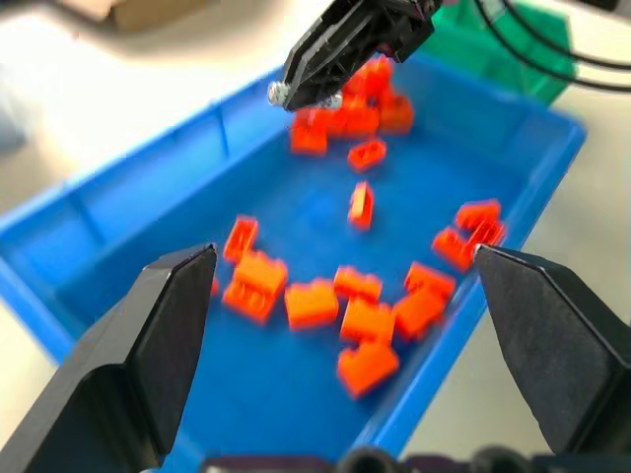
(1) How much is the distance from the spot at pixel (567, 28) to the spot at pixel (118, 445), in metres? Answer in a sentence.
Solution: In the real scene, the spot at pixel (567, 28) and the spot at pixel (118, 445) are separated by 0.461 m, point to point.
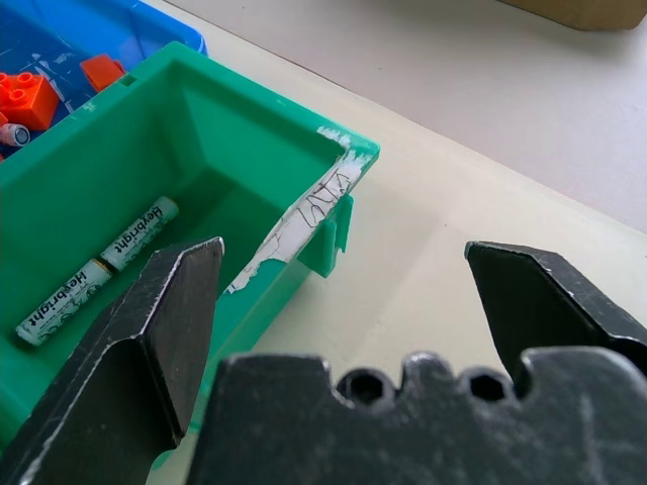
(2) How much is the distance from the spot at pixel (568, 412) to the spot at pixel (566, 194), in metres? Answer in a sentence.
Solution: In the real scene, the spot at pixel (568, 412) and the spot at pixel (566, 194) are separated by 0.239 m, point to point.
